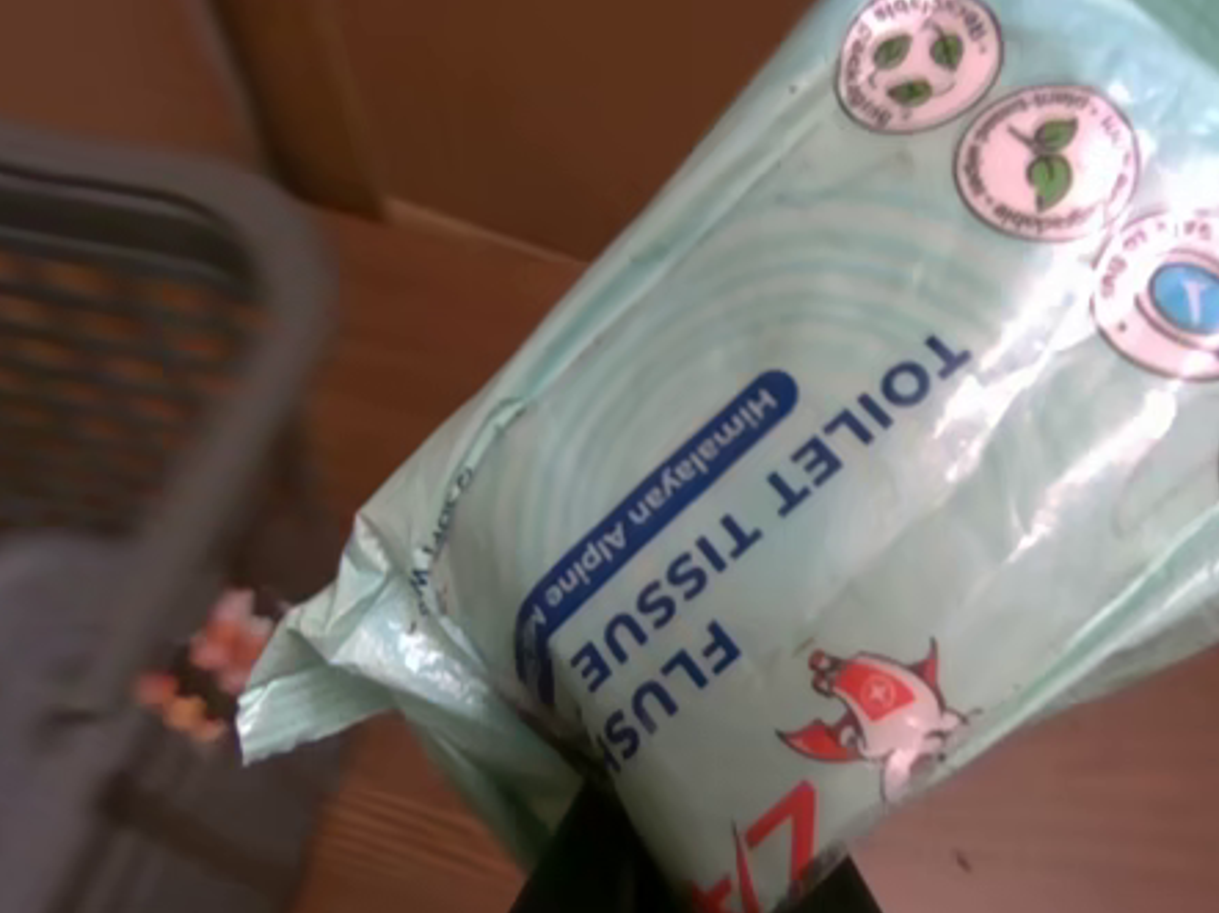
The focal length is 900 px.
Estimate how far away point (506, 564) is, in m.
0.079
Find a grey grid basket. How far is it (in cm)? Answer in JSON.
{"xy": [70, 288], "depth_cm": 31.5}
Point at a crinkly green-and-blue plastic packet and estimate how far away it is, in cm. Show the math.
Location: (1063, 340)
Endpoints: (711, 134), (1039, 716)
Span in pixels = √((1039 - 711)² + (716 - 134)²) = 668 px
Physical span ≈ 5.6 cm
Distance = focal length · physical span / span in pixels = 900 · 5.6 / 668 = 7.5 cm
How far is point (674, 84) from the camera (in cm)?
56.0
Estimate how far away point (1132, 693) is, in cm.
51.0
